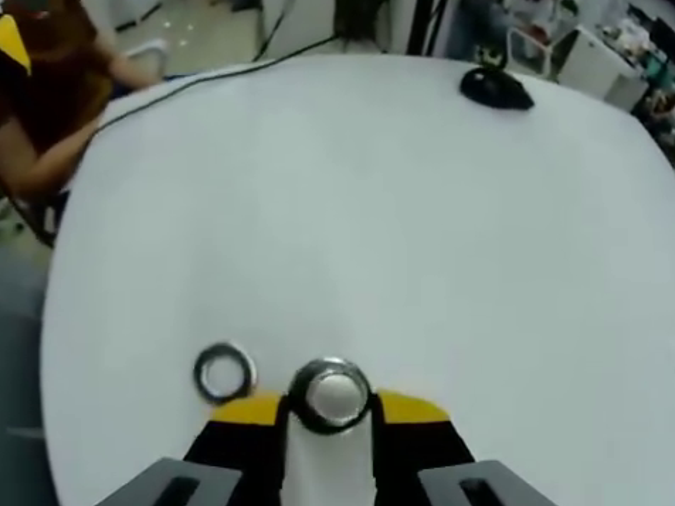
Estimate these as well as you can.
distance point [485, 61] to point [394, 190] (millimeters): 1830
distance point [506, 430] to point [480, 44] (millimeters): 1930
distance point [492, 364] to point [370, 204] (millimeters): 131
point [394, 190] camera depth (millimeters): 210
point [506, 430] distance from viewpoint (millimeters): 136
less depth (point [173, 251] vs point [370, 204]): point [173, 251]
